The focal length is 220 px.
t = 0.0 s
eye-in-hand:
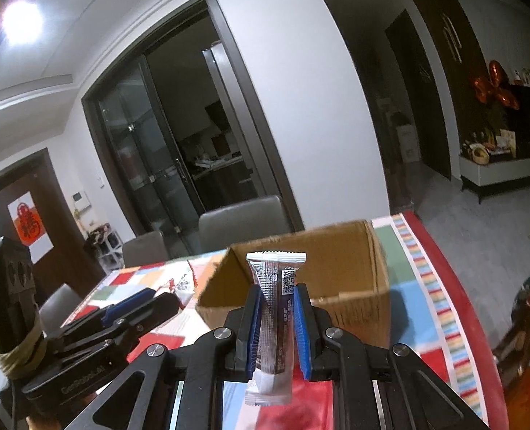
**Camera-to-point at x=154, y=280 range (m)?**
Approximately 0.735 m.

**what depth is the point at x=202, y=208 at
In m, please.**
Approximately 1.746 m.

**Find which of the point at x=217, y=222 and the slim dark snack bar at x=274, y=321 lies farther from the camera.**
The point at x=217, y=222.

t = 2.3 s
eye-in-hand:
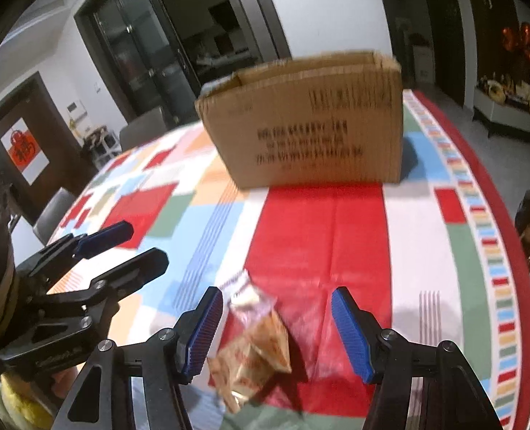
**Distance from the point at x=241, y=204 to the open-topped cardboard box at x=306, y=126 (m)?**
Approximately 0.148 m.

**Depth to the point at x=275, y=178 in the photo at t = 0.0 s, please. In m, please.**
Approximately 1.447 m.

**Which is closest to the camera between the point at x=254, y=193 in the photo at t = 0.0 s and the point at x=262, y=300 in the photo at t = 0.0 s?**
The point at x=262, y=300 in the photo at t = 0.0 s.

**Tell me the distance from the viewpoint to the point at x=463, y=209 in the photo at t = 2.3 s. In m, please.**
Approximately 0.190 m.

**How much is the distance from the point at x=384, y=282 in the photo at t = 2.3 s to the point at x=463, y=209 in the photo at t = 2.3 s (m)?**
Approximately 0.146 m.

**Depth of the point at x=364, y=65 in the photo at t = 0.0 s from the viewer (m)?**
Approximately 2.717 m.

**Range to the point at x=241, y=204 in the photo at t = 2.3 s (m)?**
Approximately 0.323 m.

